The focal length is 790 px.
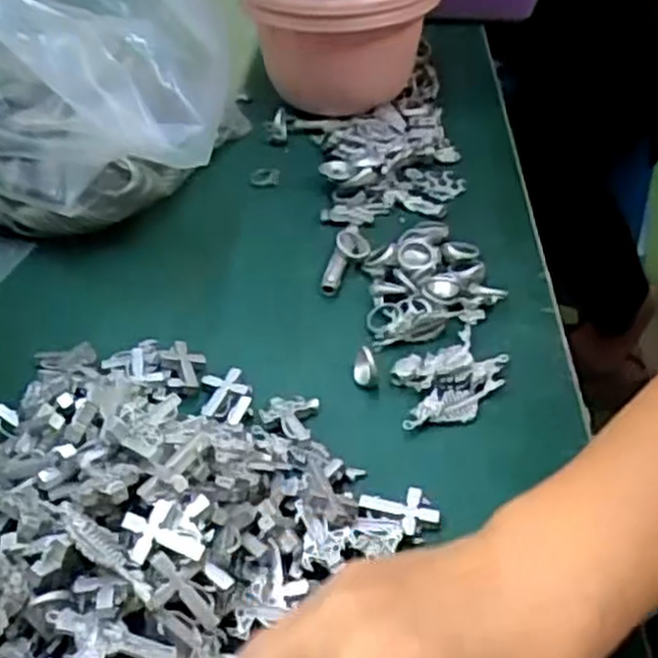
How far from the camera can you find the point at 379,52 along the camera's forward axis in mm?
578

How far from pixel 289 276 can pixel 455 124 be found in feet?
0.683

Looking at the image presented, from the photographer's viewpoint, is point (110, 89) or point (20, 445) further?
point (110, 89)

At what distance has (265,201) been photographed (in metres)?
0.545

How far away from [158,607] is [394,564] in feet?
0.306

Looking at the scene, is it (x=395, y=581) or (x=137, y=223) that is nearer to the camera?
(x=395, y=581)

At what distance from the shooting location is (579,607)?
24.2 centimetres

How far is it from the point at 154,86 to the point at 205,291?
0.412 ft

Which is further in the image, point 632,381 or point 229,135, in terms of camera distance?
point 632,381

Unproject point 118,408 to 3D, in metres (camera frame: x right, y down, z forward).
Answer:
(-0.097, 0.036, 0.360)

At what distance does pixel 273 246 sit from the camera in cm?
51.5

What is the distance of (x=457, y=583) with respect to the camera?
24.7 cm

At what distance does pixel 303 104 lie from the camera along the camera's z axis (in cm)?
67.6

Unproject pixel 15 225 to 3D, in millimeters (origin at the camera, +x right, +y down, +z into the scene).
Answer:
(-206, -68, 505)

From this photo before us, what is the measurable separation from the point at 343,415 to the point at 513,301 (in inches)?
5.07

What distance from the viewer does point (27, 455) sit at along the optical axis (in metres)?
0.333

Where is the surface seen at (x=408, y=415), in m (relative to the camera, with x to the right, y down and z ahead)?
(0.039, 0.043, 0.395)

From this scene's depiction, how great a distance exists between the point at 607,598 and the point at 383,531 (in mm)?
116

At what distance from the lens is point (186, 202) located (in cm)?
54.4

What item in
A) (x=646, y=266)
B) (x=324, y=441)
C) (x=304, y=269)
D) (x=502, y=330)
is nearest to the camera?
(x=324, y=441)

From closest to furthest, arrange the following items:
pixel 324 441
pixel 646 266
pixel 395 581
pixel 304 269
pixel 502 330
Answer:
1. pixel 395 581
2. pixel 324 441
3. pixel 502 330
4. pixel 304 269
5. pixel 646 266

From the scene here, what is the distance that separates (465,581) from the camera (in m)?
0.247

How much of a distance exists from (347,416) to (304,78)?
0.333 meters
